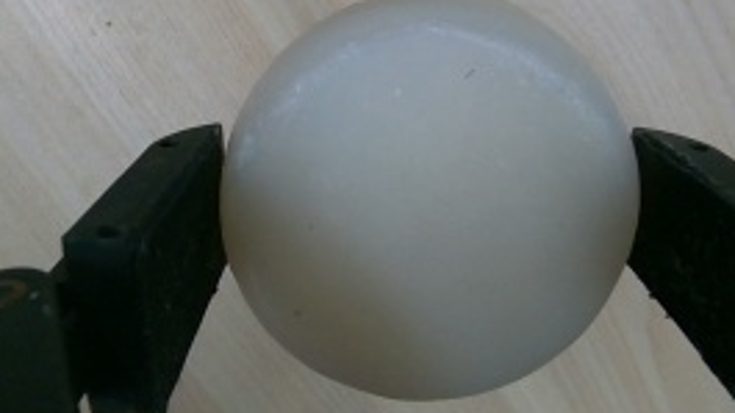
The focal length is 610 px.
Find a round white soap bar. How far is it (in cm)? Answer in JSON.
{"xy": [431, 189], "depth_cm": 7.9}
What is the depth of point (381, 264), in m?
0.081
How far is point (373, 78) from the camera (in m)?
0.077
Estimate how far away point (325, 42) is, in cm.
7.9
